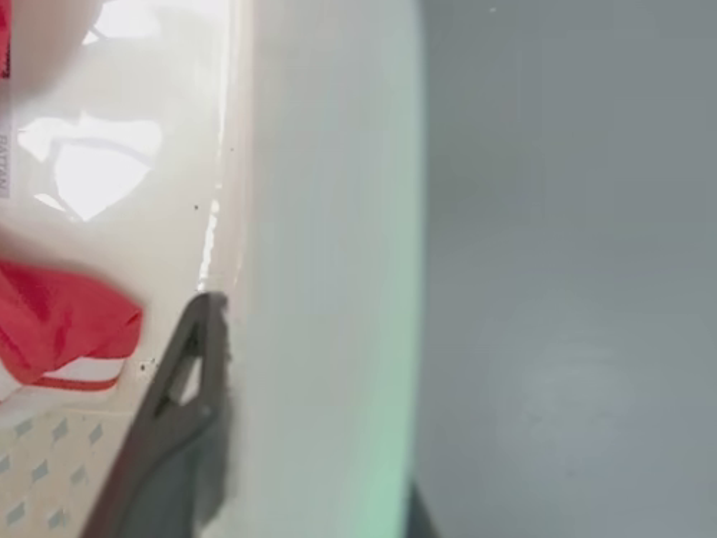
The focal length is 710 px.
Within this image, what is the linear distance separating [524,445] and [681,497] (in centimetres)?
6.9

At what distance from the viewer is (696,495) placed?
320 mm

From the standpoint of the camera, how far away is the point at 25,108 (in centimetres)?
22.2

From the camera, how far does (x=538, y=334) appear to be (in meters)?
0.307

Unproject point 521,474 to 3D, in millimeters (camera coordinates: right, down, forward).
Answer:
(68, 87, 315)

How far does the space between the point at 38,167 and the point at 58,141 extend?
0.039ft

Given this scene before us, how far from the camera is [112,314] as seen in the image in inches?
8.87

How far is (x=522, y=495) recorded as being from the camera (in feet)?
1.032

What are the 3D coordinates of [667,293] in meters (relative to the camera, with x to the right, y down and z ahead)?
(0.122, 0.010, 0.306)

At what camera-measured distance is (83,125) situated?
223 millimetres

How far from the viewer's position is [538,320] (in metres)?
0.305

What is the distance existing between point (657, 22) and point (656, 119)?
0.035 m

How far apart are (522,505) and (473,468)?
1.04 inches

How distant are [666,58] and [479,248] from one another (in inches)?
3.70

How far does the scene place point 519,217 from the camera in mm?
291

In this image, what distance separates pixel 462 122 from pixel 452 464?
14.0cm

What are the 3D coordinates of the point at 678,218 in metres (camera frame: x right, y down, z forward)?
(0.122, -0.019, 0.295)

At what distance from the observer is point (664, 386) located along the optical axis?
318 millimetres
